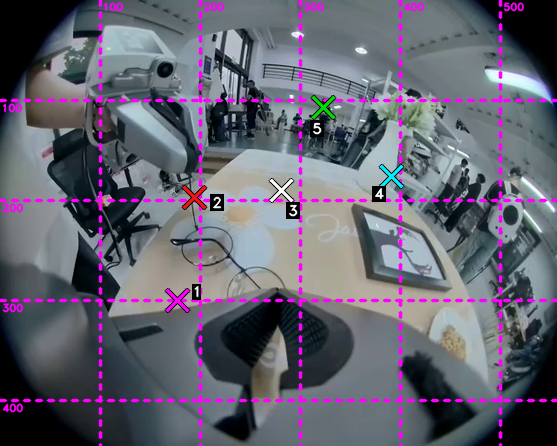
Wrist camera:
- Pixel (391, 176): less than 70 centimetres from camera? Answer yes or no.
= Yes.
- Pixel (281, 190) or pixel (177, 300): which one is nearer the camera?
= pixel (177, 300)
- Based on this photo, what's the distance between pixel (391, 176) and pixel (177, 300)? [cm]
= 49.1
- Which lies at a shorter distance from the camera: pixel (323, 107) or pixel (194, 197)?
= pixel (194, 197)
